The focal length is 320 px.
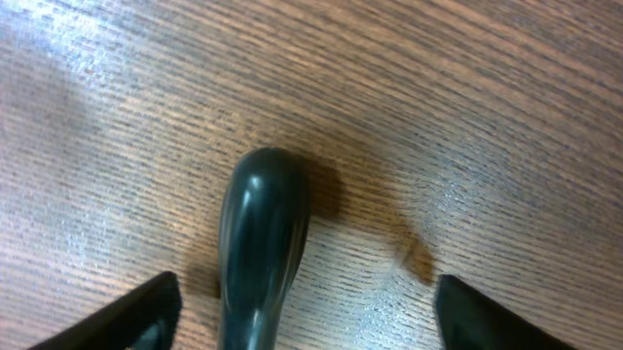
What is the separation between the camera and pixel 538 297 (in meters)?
0.105

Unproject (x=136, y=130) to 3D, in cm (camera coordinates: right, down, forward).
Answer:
(-4.8, -1.2, 8.8)

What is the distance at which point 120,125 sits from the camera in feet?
0.289

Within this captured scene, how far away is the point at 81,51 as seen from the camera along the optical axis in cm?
8.3

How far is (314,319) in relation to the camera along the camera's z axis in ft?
0.346

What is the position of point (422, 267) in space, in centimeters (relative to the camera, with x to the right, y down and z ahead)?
(3.7, 3.0, 10.1)

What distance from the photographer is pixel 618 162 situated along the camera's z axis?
0.305 feet

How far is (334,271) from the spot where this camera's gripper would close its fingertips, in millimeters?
11

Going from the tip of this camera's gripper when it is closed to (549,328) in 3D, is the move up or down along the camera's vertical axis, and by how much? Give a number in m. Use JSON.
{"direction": "down", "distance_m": 0.019}

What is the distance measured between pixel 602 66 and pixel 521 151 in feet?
0.098

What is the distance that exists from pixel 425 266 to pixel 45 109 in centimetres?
12.1

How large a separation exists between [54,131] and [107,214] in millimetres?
27

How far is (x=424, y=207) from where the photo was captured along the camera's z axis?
96 mm

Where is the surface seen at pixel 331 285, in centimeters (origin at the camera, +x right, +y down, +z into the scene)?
(0.7, 3.6, 10.2)

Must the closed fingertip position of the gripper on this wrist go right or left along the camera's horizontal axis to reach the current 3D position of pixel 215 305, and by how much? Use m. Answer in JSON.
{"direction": "left", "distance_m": 0.030}

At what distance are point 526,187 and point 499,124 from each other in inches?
0.86

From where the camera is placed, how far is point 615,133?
0.298ft

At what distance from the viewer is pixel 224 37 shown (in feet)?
0.271

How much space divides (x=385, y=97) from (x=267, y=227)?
47 millimetres

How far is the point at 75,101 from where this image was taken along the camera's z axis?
0.283ft

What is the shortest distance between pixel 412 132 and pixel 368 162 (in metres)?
0.015

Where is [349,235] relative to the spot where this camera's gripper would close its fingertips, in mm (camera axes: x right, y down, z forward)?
(13, -16, 3)
